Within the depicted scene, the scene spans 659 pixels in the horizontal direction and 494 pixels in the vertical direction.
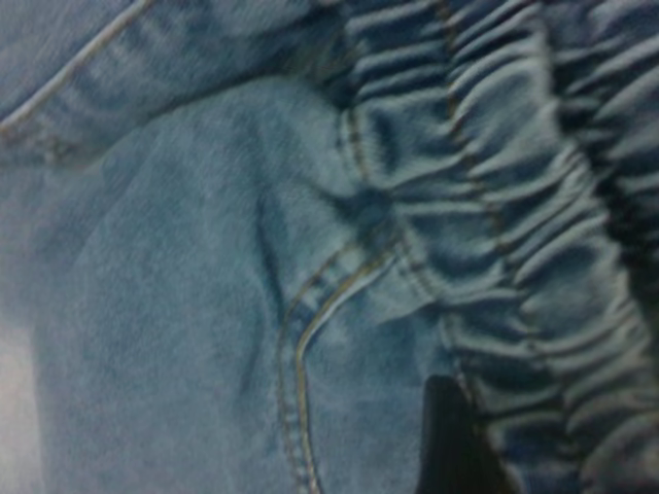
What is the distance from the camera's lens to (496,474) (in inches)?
3.48

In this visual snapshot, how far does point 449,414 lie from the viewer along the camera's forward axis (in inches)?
4.22

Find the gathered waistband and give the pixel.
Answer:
[516, 258]

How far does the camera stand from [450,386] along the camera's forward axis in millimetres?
119
